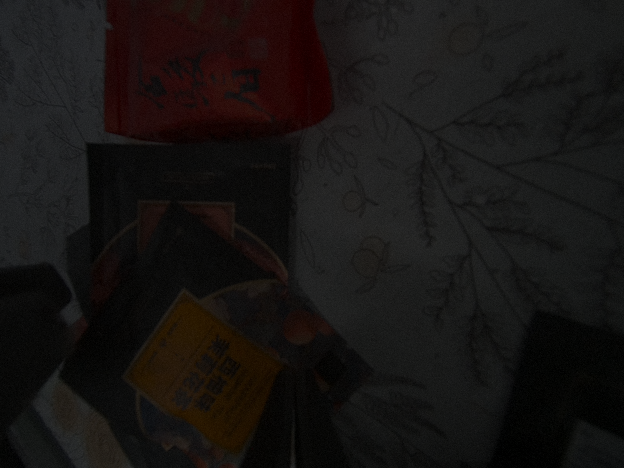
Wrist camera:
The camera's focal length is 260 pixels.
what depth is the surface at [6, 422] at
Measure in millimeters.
59 mm
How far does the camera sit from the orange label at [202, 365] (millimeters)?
91 mm
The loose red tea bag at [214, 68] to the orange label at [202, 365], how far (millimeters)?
94 mm
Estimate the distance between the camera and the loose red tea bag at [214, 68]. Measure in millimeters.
82 mm
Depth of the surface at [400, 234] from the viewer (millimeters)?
88 mm
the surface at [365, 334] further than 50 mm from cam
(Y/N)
Y
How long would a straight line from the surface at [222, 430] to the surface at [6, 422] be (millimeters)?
58 mm
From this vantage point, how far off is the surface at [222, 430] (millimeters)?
92 mm
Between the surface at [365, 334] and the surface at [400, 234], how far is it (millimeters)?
34 mm
